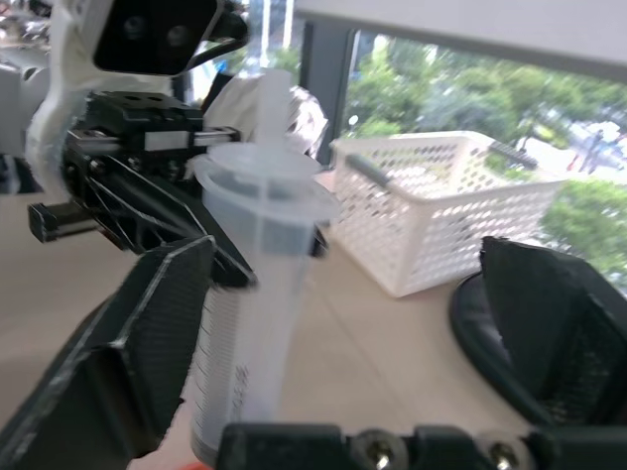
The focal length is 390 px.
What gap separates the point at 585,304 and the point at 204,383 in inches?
5.65

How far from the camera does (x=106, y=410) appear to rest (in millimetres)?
60

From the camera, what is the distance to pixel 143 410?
6.6 centimetres

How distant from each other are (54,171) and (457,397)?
317mm

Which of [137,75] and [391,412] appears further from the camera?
[391,412]

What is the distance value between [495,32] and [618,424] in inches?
26.89

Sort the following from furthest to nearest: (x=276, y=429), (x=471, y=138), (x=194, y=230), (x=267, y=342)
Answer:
(x=471, y=138) > (x=267, y=342) > (x=194, y=230) > (x=276, y=429)

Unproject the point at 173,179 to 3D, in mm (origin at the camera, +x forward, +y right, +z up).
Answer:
(166, -61, 24)

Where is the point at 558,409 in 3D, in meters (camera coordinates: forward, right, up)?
(0.072, 0.045, -0.032)

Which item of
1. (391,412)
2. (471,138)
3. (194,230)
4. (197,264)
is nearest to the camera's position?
(197,264)

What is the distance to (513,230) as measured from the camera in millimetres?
461

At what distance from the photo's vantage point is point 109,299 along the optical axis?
0.069 m

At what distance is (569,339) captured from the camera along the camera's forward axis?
70 mm

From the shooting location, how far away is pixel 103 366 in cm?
5.9

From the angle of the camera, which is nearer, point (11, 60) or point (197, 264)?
point (197, 264)

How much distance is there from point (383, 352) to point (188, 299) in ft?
0.970

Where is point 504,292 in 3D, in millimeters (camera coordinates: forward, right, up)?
(91, 44, -13)

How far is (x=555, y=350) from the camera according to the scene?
73 mm

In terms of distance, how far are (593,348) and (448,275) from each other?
39.4 centimetres

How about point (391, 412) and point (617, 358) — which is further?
point (391, 412)

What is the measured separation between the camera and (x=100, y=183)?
139 mm

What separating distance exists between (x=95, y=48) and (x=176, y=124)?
0.038 metres

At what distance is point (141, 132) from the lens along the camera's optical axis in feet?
0.488
